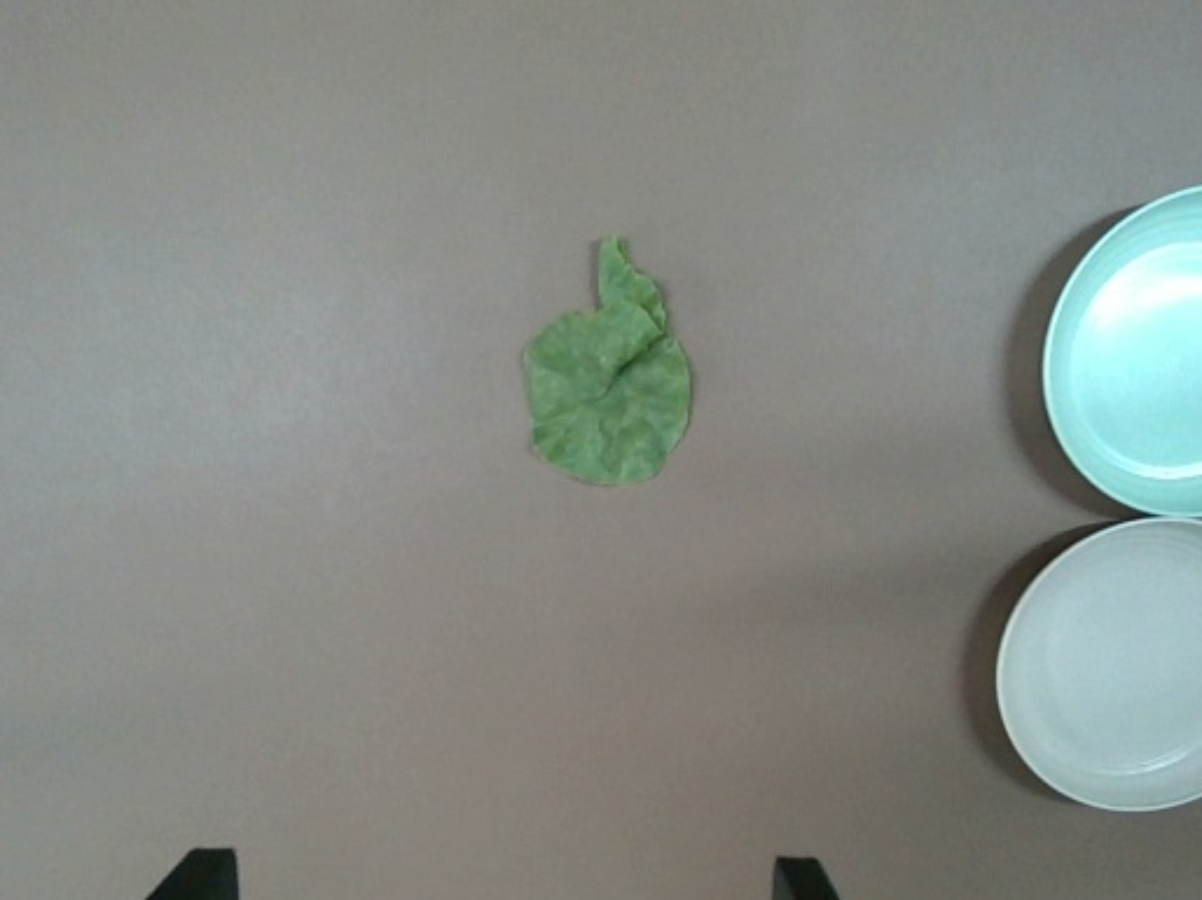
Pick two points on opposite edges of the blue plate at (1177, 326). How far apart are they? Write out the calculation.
Real size ≈ 19.2 cm
Edge pixels: (1173, 195), (1173, 515)
Size in pixels = 515 - 195 = 320 px
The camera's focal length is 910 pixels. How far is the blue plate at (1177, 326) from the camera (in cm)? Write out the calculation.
Distance from the camera = focal length · real size / size in pixels = 910 · 19.2 / 320 = 54.6 cm
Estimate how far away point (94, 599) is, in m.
0.603
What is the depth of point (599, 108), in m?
0.546
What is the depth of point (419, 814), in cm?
63.0
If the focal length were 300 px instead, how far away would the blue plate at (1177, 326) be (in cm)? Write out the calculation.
Distance from the camera = focal length · real size / size in pixels = 300 · 19.2 / 320 = 18.0 cm
